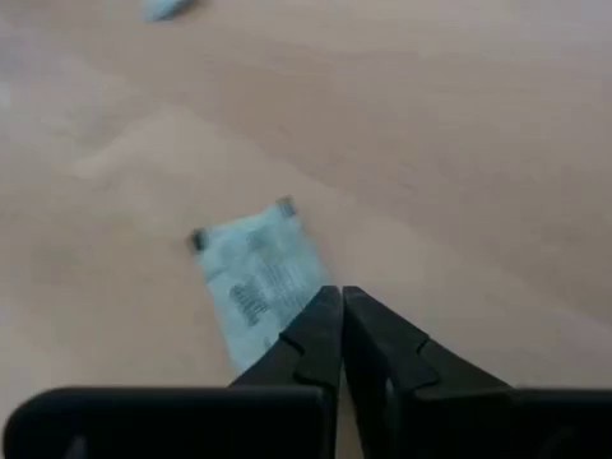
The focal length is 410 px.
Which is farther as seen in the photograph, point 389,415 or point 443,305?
point 443,305

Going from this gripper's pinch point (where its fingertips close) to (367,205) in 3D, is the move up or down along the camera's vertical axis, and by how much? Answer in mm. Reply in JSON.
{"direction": "up", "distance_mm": 27}

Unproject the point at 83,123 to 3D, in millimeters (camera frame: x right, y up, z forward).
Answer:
(-101, 48, 184)

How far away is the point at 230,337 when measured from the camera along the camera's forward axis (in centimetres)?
11.6

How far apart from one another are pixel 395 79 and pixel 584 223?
0.254 feet

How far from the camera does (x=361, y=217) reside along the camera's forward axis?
12.8 cm

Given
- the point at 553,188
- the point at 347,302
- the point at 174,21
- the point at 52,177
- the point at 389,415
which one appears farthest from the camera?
the point at 174,21

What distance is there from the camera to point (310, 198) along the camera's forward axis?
5.35 inches

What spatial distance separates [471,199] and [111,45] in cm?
18.9

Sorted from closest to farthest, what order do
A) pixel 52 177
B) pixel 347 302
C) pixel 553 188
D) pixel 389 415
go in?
pixel 389 415
pixel 347 302
pixel 553 188
pixel 52 177

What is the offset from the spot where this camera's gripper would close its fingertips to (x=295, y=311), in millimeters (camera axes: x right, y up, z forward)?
(-11, -3, 4)

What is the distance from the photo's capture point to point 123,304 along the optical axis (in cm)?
13.5

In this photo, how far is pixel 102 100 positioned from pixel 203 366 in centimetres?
13.7

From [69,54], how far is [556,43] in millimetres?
221

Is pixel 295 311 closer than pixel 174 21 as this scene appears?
Yes

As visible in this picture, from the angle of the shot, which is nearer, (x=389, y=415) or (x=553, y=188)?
(x=389, y=415)

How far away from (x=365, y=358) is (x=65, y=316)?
4.35 inches

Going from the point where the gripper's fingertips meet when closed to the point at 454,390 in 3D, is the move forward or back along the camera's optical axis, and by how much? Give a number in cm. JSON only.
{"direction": "back", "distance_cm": 5.2}

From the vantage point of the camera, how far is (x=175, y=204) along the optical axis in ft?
0.490

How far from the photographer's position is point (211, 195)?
14.7 cm

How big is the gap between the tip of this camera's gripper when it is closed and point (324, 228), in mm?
28

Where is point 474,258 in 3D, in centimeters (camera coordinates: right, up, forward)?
(4.6, -0.8, 11.4)

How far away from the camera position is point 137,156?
0.544 feet

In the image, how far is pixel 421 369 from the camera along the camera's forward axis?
2.50 inches

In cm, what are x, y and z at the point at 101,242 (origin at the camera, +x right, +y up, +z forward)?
(-7.5, -0.5, 15.0)

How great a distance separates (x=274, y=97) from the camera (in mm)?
161
